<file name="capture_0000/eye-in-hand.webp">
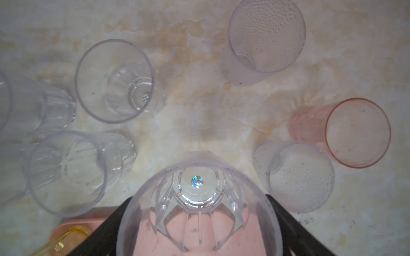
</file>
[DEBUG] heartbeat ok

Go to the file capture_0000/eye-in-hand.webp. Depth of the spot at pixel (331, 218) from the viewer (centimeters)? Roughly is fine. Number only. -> 23
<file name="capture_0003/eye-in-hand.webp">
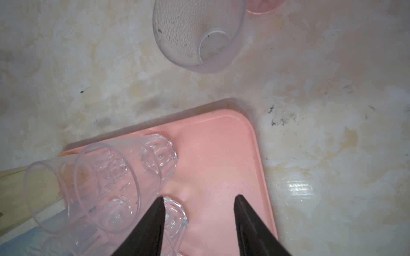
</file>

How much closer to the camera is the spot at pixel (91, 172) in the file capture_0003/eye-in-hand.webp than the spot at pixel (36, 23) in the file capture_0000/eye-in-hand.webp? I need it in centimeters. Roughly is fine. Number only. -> 8
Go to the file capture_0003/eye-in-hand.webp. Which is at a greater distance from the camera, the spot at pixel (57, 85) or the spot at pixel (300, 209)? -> spot at pixel (57, 85)
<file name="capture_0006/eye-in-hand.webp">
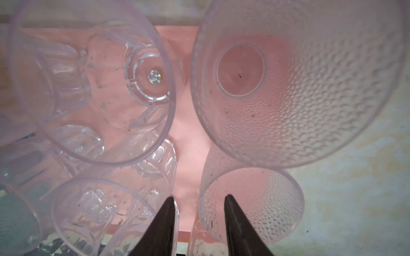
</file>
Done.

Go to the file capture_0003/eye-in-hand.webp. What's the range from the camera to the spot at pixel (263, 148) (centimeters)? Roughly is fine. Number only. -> 17
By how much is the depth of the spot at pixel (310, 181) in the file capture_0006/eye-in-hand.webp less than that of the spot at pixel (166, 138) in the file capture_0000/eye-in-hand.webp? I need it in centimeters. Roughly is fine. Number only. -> 5
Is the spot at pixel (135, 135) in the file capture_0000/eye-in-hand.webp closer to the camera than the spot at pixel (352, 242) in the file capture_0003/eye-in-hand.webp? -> No.
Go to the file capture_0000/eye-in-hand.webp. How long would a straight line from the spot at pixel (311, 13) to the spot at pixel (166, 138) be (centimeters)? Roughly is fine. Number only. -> 31
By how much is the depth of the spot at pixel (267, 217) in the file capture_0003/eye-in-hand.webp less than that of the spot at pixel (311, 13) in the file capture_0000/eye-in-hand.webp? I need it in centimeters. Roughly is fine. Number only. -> 6
